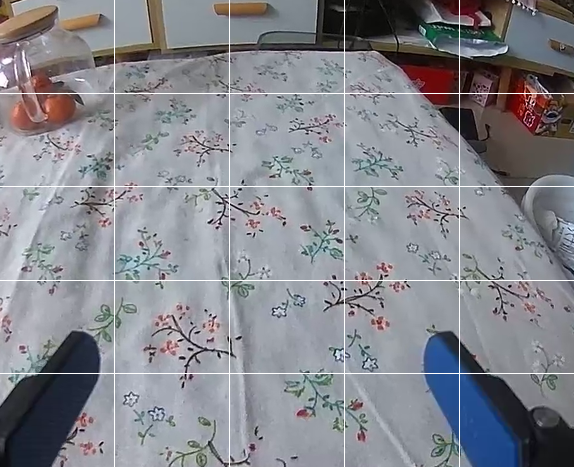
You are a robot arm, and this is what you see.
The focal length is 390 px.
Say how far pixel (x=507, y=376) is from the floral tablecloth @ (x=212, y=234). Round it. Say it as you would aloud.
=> Nine inches.
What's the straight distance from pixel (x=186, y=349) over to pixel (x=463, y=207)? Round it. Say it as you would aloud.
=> Ten inches.
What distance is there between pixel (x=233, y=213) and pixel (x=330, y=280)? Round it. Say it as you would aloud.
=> Four inches.
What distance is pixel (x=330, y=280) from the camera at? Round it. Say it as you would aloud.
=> Ten inches.
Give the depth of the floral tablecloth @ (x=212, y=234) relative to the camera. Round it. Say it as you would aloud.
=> Eleven inches.
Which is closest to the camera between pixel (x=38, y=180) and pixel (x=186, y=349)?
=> Pixel (x=186, y=349).
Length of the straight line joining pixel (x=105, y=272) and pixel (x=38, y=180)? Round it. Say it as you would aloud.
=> Six inches.
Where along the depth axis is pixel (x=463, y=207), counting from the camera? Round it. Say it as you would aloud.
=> Twelve inches.
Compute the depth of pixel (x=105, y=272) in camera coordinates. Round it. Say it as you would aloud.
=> Ten inches.
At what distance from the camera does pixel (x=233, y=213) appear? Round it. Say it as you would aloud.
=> Twelve inches.
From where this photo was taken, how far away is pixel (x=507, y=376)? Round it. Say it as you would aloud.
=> Eight inches.
